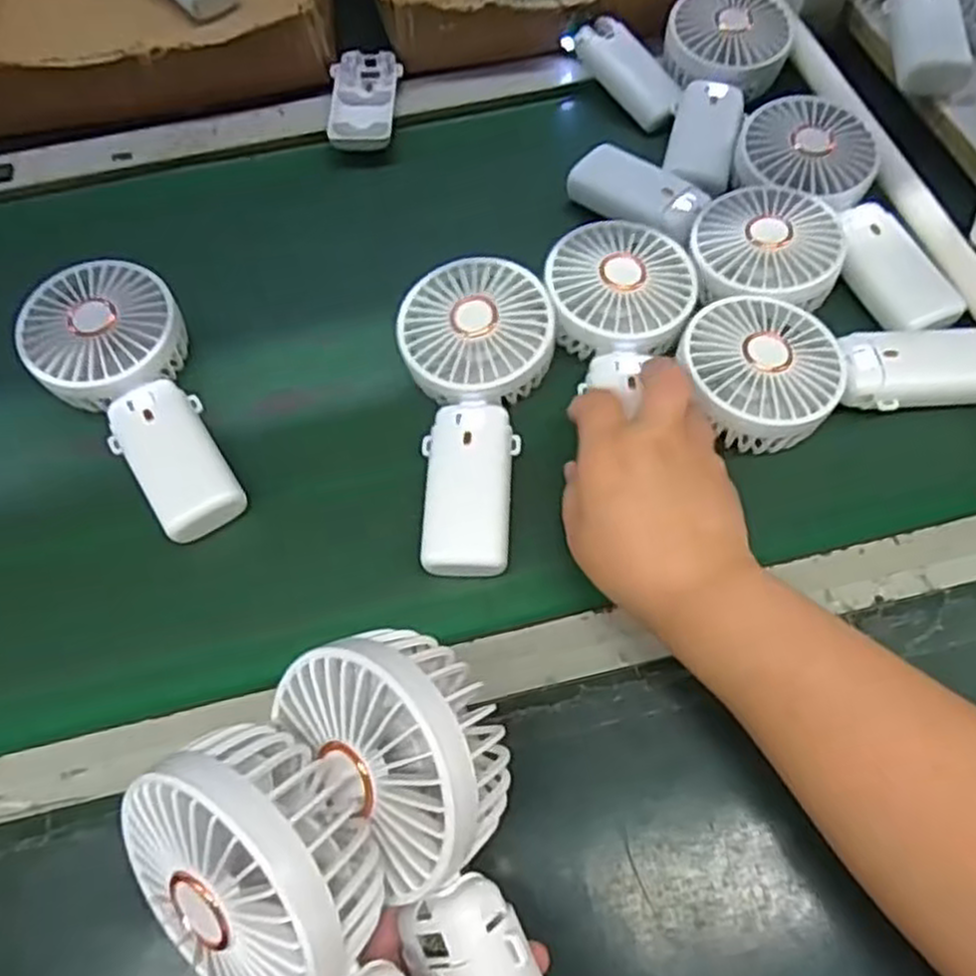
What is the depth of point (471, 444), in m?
0.405
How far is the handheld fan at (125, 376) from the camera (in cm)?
44.3
